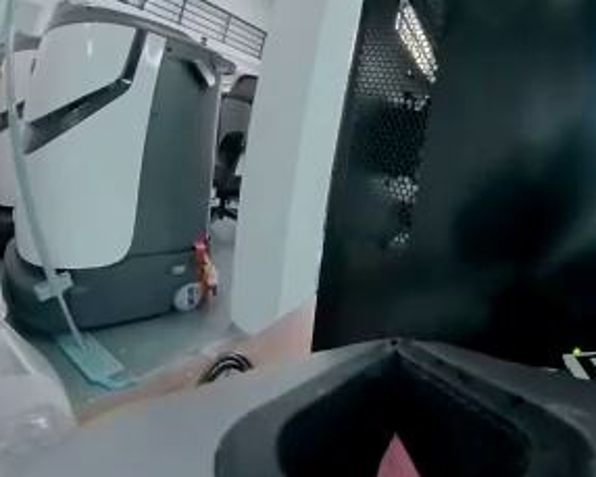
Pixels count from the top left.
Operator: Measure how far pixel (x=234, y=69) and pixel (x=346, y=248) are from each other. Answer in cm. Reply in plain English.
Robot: The distance separating pixel (x=234, y=69) and pixel (x=346, y=248) is roughly 123.7 cm.
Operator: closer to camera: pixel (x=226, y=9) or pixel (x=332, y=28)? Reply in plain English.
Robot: Of pixel (x=332, y=28) and pixel (x=226, y=9), the one nearer the lens is pixel (x=332, y=28).
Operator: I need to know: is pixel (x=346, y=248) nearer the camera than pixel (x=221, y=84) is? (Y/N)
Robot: Y.
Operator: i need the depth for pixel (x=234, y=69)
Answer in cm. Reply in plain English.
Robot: Pixel (x=234, y=69) has a depth from the camera of 122.4 cm.
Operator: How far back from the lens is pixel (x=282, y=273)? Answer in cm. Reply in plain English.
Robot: The depth at pixel (x=282, y=273) is 112.4 cm.
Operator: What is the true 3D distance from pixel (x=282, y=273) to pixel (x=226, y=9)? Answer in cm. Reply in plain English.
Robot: From pixel (x=282, y=273) to pixel (x=226, y=9) it is 725.2 cm.
